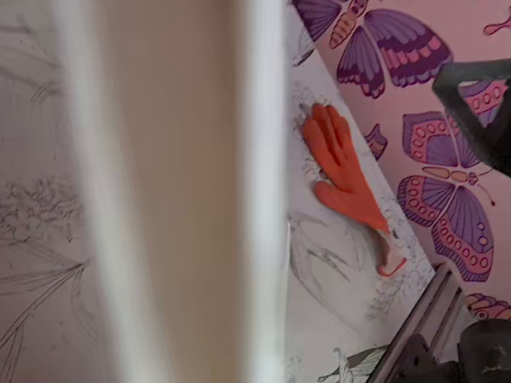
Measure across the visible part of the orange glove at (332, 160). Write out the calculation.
True span: about 14.2 cm
Opposite edges: (312, 110), (356, 221)
Apparent span = sqrt((356 - 312)^2 + (221 - 110)^2) = 119 px
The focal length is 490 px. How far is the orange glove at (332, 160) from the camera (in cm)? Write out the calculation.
Distance from the camera = focal length * true span / apparent span = 490 * 14.2 / 119 = 58.5 cm
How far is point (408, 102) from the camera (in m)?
0.729
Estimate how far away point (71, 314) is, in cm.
29.9
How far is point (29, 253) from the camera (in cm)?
29.6
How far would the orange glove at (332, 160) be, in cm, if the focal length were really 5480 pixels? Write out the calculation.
Distance from the camera = focal length * true span / apparent span = 5480 * 14.2 / 119 = 653.9 cm
